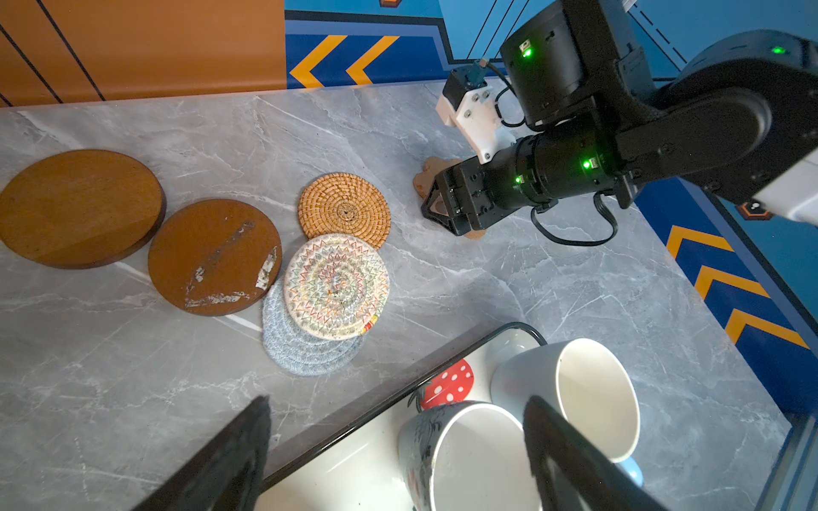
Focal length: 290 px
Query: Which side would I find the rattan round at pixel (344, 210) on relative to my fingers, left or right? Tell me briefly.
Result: Hmm, left.
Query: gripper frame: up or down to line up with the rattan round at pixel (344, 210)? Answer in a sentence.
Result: It's down.
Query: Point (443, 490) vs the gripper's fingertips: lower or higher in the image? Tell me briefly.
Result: Point (443, 490) is lower in the image.
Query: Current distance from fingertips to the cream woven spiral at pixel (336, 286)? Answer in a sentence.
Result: The gap is 8.2 inches.
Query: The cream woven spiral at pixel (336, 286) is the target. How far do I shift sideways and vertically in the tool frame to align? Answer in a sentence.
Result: It's 2.4 inches left and 2.9 inches down.
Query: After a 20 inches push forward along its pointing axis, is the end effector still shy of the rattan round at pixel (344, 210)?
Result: no
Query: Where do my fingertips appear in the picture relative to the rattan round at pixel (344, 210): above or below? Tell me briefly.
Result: In the picture, the fingertips are below the rattan round at pixel (344, 210).
